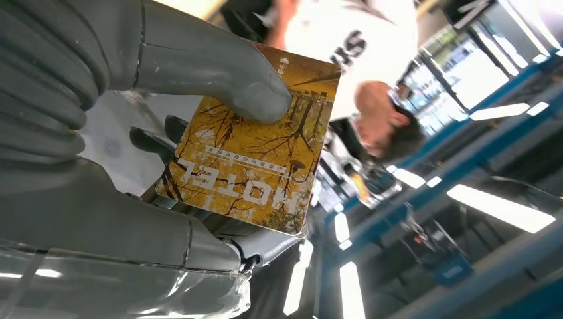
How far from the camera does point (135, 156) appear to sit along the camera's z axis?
1.451 metres

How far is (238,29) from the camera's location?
1.099 meters
